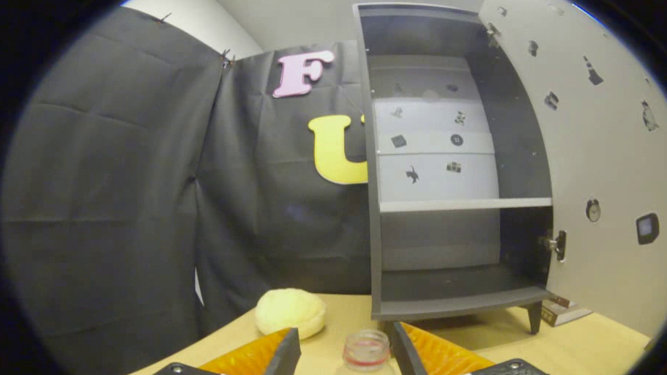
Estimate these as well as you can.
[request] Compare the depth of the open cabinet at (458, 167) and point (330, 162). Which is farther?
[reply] point (330, 162)
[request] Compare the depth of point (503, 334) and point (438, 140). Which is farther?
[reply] point (438, 140)
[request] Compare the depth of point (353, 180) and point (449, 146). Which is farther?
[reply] point (353, 180)
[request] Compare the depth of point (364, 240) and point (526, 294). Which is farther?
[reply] point (364, 240)
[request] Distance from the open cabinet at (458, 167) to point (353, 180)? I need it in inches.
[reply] 14.7
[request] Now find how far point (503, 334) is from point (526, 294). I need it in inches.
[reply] 5.6
